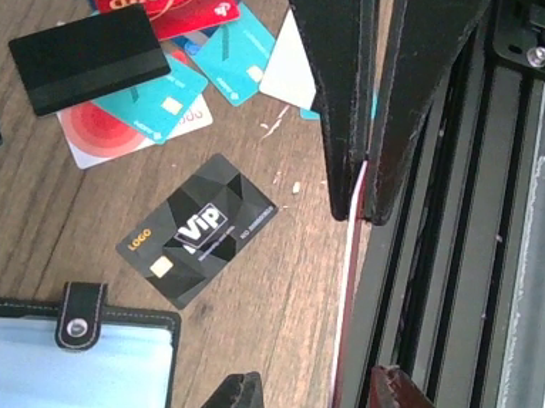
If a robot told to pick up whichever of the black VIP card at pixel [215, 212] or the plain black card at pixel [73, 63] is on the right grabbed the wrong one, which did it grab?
The plain black card

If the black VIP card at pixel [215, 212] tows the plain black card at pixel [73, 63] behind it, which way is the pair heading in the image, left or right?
Right

